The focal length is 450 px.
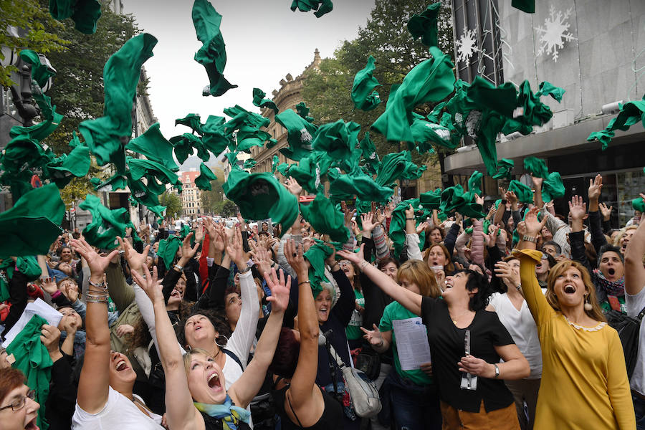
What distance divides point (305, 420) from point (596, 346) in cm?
179

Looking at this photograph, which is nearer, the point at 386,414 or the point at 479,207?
the point at 386,414

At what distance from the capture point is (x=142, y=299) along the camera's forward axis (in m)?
3.04

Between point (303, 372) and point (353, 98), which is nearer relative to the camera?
point (303, 372)

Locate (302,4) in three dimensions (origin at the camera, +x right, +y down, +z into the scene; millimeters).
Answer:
(-105, -1081, 2318)

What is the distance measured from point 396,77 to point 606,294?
19.3 metres

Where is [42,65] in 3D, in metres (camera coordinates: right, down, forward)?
(-1.86, -0.99, 2.99)

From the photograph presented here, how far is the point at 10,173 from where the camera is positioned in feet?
8.71

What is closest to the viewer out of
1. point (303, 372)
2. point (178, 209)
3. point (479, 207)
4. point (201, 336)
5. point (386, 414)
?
point (303, 372)

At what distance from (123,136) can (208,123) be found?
154 centimetres

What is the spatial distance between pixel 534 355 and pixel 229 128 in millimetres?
2936

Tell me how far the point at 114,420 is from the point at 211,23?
2027mm

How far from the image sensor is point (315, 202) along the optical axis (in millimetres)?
2699

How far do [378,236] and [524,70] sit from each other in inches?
623

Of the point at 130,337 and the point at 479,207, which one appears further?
the point at 479,207

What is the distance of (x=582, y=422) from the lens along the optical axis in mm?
2705

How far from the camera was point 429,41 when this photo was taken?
2.56 m

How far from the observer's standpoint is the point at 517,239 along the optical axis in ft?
17.6

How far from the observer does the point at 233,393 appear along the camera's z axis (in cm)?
248

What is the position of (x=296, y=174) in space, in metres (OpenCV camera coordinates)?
(-0.17, -0.26, 2.87)

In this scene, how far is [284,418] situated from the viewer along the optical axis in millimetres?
2523

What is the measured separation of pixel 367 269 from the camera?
10.6 feet

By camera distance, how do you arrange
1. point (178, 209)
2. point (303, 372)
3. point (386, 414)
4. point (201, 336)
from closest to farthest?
point (303, 372) → point (201, 336) → point (386, 414) → point (178, 209)
